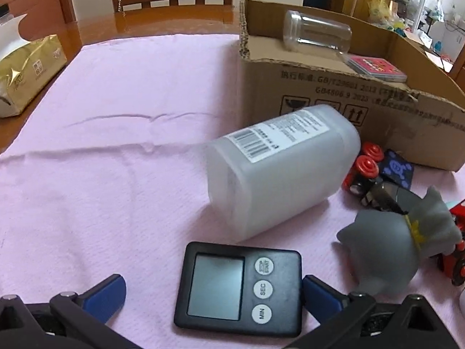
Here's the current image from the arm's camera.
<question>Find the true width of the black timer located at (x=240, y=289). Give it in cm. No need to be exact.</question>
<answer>7 cm</answer>
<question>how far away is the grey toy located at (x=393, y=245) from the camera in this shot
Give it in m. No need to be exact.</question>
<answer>0.12 m</answer>
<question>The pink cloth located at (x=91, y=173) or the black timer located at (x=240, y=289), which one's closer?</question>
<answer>The black timer</answer>
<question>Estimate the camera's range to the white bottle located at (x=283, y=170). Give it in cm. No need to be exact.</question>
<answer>12 cm</answer>
